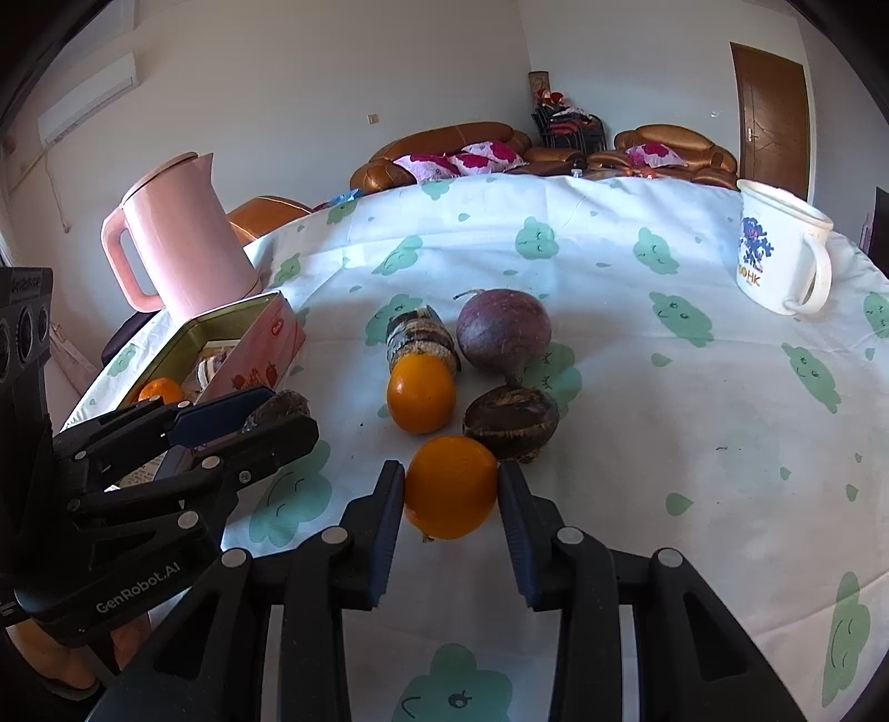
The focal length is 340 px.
The depth of the purple round fruit at x=504, y=329 is 166 mm.
For the purple round fruit at x=504, y=329, the width is 50 mm.
The pink kettle at x=199, y=266 is at a depth of 312 mm.
